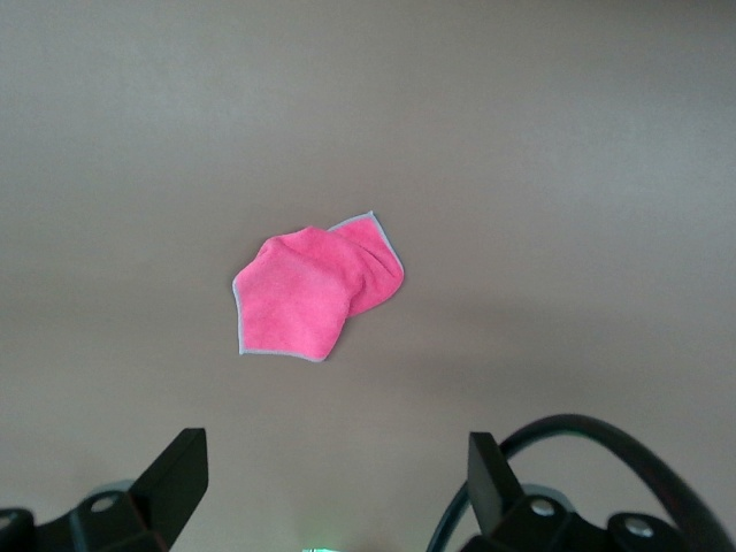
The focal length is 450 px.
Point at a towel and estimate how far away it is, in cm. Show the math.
Position in the image: (313, 276)
Endpoints: (239, 312), (403, 272)
Size in pixels = √((403 − 239)² + (312 − 272)²) = 169 px
True size ≈ 21.6 cm
Depth = focal length × true size ÷ size in pixels = 450 × 21.6 ÷ 169 = 57.5 cm
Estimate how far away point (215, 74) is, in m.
0.516
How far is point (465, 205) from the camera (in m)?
0.556
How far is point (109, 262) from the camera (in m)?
0.560
